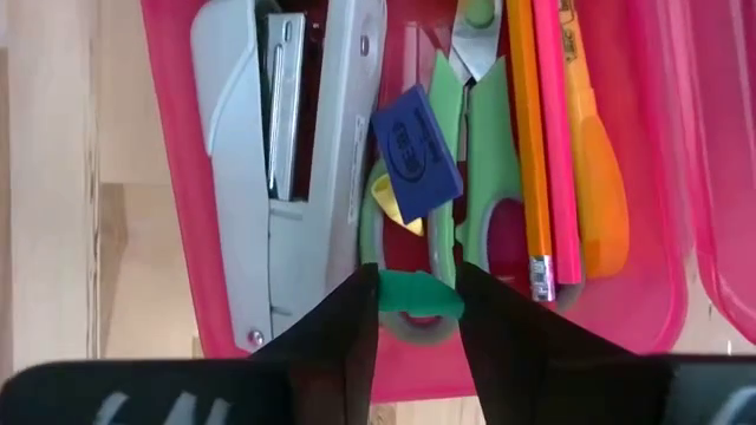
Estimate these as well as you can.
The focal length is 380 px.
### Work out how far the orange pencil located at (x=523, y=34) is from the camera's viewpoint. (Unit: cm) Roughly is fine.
around 12 cm

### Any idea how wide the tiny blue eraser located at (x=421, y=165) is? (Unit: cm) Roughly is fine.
around 2 cm

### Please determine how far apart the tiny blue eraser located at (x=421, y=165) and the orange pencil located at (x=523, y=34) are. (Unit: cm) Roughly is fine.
around 5 cm

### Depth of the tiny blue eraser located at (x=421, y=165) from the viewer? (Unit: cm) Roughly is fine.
around 12 cm

